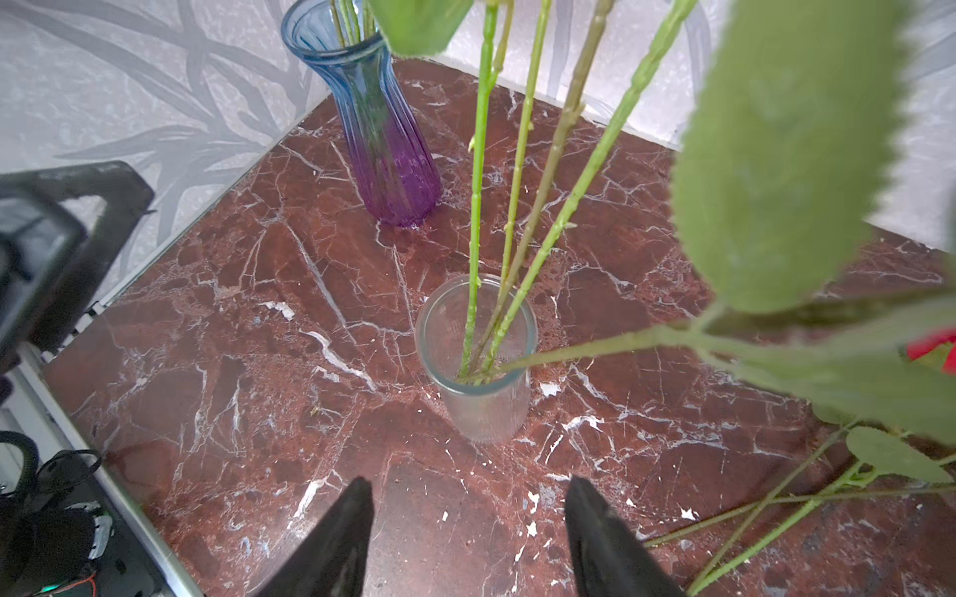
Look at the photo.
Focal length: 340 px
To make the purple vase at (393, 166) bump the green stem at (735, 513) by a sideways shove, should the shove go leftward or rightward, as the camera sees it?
Rightward.
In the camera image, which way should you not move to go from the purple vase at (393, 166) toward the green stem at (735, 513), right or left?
Left.
